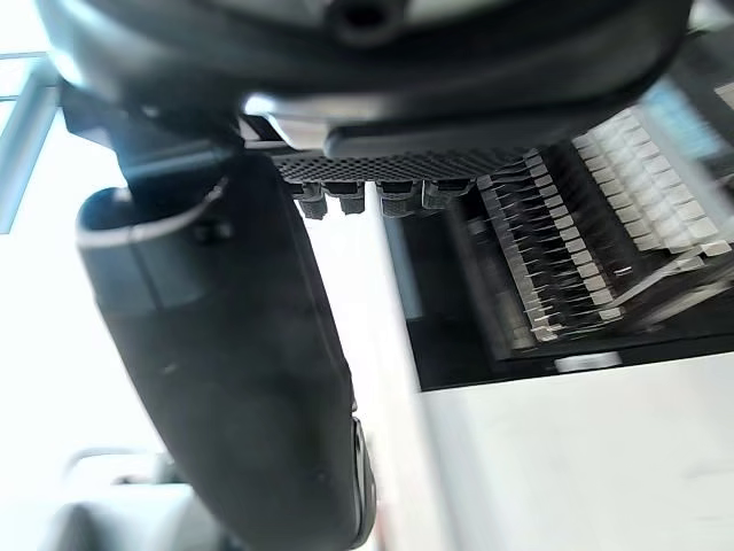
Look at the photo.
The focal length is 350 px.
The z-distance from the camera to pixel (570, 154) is 0.54 metres.
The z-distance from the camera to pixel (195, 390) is 0.05 metres.
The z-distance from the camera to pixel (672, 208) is 0.46 metres.
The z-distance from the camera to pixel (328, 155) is 0.06 metres.
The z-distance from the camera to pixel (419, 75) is 0.04 metres.
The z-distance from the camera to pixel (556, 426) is 0.35 metres.
